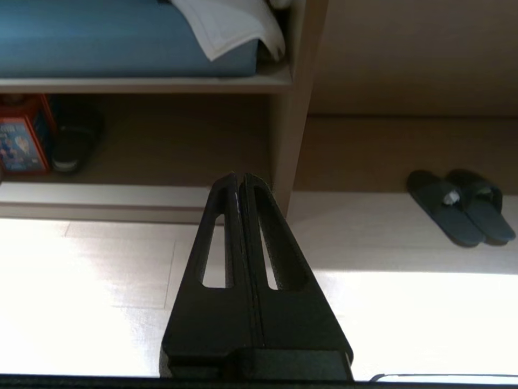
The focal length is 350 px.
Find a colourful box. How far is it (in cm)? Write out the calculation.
Location: (13, 125)
Edge pixels: (8, 105), (29, 173)
Size in pixels = sqrt((29 - 8)^2 + (173 - 105)^2) = 71 px
Physical size: about 19.5 cm
Distance = focal length * physical size / size in pixels = 350 * 19.5 / 71 = 96.1 cm
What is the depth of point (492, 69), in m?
1.134
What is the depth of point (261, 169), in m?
1.000
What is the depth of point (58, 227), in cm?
100.3
